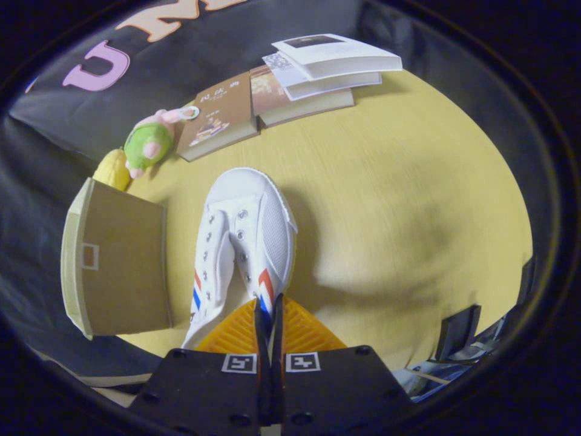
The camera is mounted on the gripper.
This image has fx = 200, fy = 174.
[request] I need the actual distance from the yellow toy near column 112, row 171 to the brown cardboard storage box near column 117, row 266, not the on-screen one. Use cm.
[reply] 39.5
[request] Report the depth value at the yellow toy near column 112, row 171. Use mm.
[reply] 380
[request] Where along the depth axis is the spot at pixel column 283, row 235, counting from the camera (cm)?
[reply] 14.3
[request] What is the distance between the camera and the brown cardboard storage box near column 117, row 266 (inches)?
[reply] 7.7
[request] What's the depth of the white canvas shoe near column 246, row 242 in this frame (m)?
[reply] 0.151
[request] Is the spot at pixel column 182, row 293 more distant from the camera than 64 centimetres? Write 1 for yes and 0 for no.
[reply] 0
